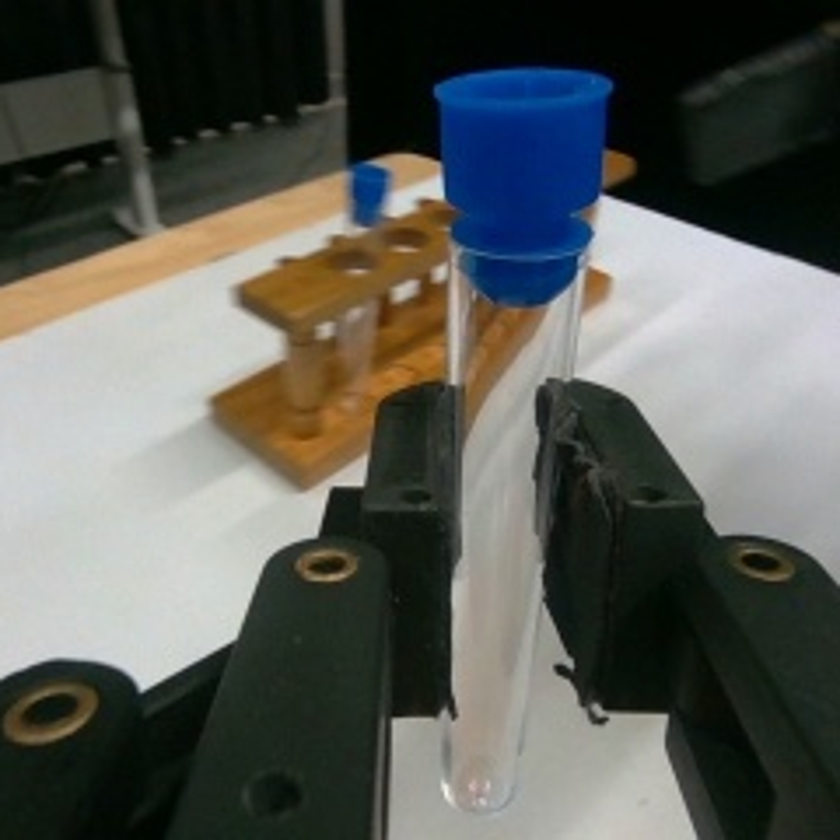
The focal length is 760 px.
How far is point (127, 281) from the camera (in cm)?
49.6
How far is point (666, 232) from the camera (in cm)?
54.0
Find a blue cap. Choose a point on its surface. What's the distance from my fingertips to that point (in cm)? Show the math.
Where the fingertips would meet: pixel (497, 465), depth ≈ 11.2 cm
Blue cap: pixel (523, 113), depth ≈ 5.8 cm
Ahead = object depth - fingertip depth = 5.8 - 11.2 = -5.4 cm
Right of the fingertips ≈ -0.3 cm
Down from the fingertips ≈ -3.0 cm
Total distance = √(ahead² + right² + down²) = √((-5.4)² + (-0.3)² + (-3.0)²) = 6.2 cm
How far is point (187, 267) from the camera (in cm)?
51.5
